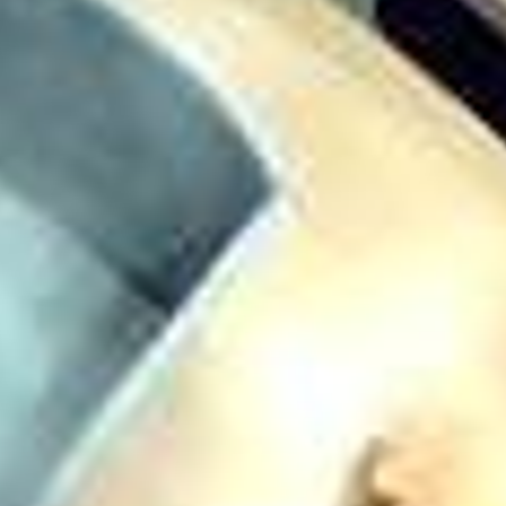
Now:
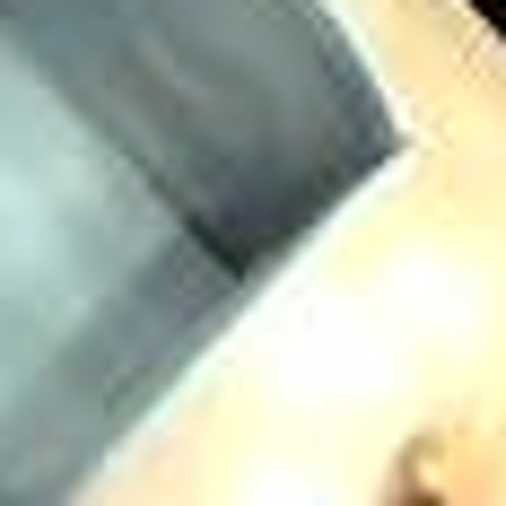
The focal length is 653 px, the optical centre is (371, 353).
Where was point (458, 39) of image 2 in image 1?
[364, 74]
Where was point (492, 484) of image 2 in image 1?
[446, 478]
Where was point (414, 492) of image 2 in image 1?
[371, 496]
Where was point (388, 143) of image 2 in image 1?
[266, 182]
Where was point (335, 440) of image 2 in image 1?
[287, 456]
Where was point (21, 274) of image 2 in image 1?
out of view
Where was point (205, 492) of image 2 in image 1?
out of view
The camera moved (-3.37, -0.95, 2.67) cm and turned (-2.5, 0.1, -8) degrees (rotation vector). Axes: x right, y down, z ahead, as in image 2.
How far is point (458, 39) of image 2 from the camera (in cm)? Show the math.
Match in image 1: (364, 74)
Lens distortion: too large to triangulate
Depth ≈ 44.6 cm
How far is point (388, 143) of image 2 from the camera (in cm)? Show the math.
Match in image 1: (266, 182)
Lens distortion: too large to triangulate
Depth ≈ 20.1 cm
